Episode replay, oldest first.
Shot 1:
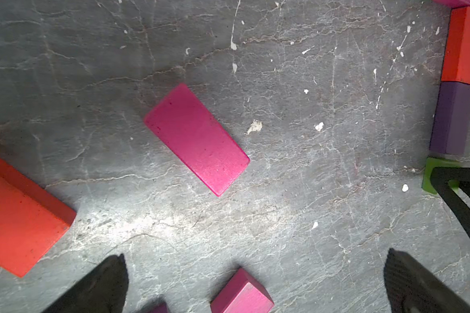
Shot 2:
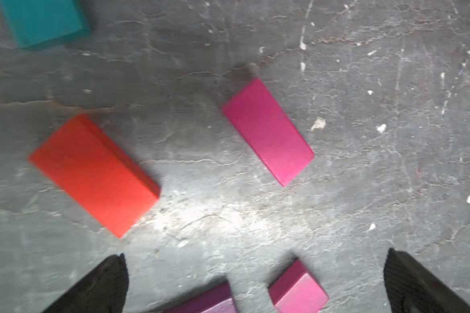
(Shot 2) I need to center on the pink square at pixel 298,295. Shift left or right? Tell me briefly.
From what I can see, right.
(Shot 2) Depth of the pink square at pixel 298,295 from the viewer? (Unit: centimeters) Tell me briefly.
18.1 cm or so.
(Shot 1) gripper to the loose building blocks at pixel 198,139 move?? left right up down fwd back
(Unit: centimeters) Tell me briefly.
3.3 cm left, 1.1 cm up and 6.8 cm forward to get there.
